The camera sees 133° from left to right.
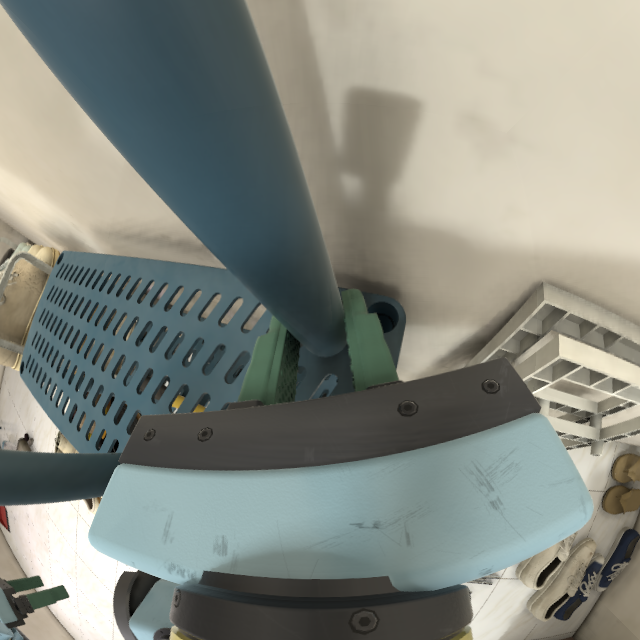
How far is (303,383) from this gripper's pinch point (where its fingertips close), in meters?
0.051

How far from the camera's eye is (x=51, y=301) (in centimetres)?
27.5

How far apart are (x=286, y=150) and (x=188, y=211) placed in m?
0.019

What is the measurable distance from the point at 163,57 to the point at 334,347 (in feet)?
0.428

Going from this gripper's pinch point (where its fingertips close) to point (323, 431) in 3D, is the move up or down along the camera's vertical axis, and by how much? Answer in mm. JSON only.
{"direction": "down", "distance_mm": 29}

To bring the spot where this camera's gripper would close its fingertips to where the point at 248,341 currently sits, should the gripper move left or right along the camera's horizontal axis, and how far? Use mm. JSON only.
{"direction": "left", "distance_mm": 51}

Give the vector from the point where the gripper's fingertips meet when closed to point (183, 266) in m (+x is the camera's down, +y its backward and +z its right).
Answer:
(-0.044, -0.074, -0.124)

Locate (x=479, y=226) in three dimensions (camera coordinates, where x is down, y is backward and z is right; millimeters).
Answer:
(-41, -102, 70)

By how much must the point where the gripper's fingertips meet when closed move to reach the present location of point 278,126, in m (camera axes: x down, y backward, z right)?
(-0.025, 0.118, -0.007)

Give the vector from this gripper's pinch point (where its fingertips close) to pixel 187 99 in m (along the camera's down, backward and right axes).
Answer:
(-0.020, 0.131, -0.015)

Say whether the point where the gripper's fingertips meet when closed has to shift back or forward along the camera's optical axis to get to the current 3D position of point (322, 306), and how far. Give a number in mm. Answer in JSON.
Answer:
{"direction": "back", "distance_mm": 63}

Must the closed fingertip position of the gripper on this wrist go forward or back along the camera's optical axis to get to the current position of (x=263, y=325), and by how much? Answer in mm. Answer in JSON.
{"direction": "forward", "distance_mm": 40}

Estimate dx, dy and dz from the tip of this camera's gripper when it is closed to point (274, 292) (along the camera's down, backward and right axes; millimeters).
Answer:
(-3, 83, -12)

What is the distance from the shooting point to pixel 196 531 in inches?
1.54

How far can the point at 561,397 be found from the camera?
0.187 meters

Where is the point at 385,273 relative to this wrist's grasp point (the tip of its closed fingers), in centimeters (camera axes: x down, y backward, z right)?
(-2.6, -2.4, 4.3)

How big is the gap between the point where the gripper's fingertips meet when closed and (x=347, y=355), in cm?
3.9

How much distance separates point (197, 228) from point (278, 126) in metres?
0.023

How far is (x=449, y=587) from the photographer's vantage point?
2.7 centimetres

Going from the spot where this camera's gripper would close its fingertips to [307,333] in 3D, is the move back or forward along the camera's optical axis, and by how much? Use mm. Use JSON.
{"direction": "back", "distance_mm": 46}
